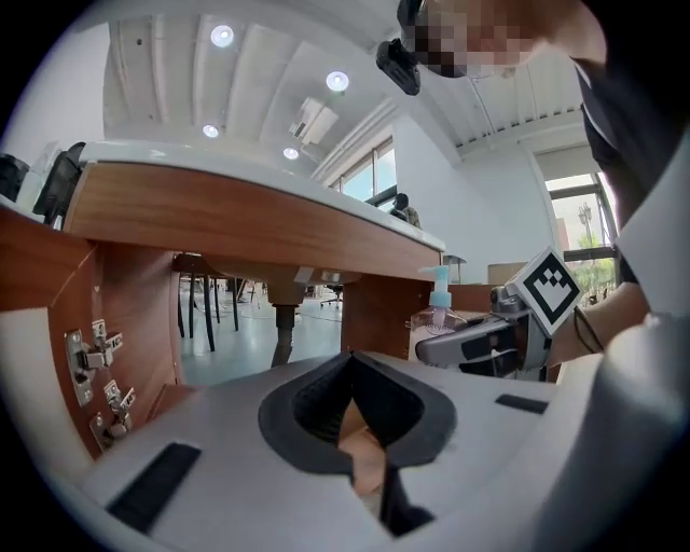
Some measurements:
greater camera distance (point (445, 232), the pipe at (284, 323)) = point (445, 232)
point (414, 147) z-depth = 2.59 metres
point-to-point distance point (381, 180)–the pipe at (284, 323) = 4.32 metres
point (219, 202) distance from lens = 0.11 metres
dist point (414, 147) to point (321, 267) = 3.68 metres
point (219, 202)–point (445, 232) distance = 2.64 metres
